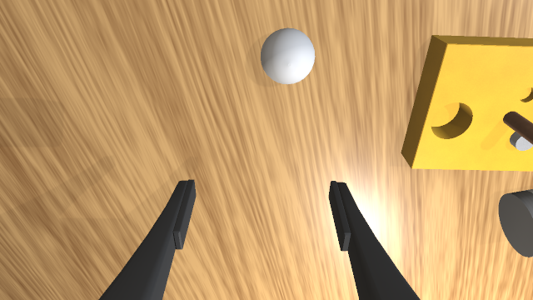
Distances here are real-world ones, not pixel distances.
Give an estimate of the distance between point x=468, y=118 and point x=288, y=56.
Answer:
16.0 centimeters
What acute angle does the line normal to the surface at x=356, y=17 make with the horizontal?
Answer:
90 degrees
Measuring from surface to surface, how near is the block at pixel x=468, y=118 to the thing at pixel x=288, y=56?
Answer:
9.2 centimeters
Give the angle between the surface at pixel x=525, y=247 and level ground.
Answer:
90 degrees
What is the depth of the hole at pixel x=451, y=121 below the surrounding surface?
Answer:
2.2 centimeters
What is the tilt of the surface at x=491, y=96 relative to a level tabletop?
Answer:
0 degrees
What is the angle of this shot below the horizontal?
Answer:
59 degrees
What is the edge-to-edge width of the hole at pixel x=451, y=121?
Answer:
3.2 centimeters
